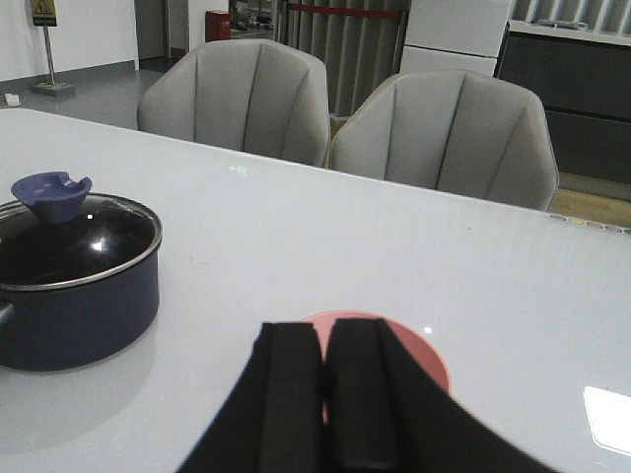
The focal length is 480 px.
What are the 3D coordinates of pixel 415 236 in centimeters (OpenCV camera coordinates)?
(14.0, 1.5, 70.5)

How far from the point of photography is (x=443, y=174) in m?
1.12

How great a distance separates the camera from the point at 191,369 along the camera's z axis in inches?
17.03

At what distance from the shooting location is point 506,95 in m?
1.05

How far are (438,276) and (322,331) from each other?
0.826 ft

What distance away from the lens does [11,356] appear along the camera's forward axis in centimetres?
39.5

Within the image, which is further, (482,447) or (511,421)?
(511,421)

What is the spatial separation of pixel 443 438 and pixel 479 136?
3.511 feet

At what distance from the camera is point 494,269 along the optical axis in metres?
0.64

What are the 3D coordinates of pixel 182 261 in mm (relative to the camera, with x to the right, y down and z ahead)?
(-165, 42, 583)

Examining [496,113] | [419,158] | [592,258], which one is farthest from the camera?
[419,158]

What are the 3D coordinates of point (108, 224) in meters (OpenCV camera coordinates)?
(-0.203, -0.002, 0.469)

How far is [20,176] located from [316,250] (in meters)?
0.49

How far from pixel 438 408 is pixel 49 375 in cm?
42.0

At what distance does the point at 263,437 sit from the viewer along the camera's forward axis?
0.08m

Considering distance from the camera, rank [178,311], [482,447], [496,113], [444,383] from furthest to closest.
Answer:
[496,113], [178,311], [444,383], [482,447]

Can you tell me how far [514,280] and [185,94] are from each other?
35.50 inches

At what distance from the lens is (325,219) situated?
731mm

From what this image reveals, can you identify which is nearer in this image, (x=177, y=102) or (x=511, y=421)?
(x=511, y=421)

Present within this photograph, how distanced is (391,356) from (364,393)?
1.1 cm

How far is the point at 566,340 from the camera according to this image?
0.52 metres

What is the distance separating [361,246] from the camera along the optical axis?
0.66 meters

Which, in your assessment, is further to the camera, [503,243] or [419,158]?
[419,158]
